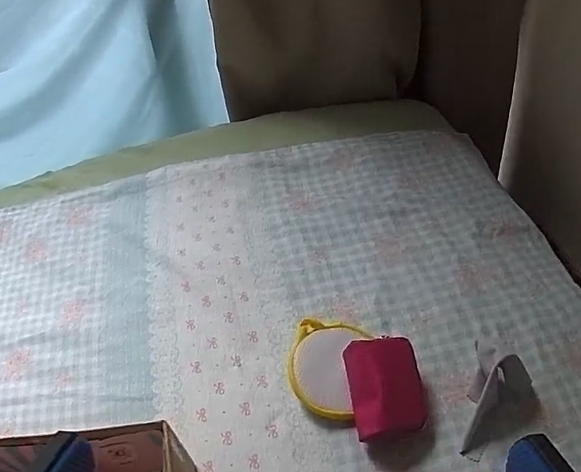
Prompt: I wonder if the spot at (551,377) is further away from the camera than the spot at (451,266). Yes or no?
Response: No

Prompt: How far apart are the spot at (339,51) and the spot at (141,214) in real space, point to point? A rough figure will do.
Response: 446 mm

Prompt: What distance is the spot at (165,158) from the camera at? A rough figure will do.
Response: 838 mm

